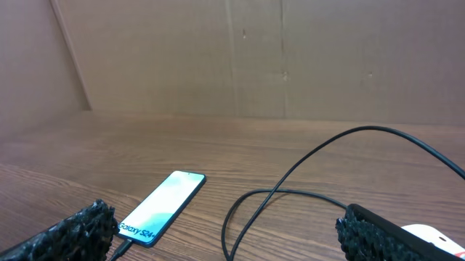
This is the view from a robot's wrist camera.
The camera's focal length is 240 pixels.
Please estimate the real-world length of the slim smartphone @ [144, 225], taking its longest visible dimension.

around 15.4 cm

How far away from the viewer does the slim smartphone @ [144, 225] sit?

around 34.2 cm

